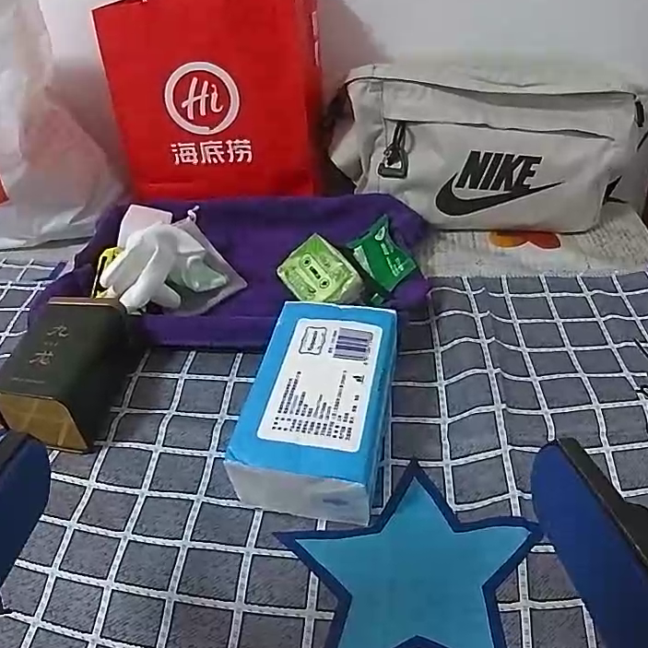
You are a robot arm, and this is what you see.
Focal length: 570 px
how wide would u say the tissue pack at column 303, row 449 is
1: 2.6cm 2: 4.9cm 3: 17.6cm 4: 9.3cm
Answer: 4
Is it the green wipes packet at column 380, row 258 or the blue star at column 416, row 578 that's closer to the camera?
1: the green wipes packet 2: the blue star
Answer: 2
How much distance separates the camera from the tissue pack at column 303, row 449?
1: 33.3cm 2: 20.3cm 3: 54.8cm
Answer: 1
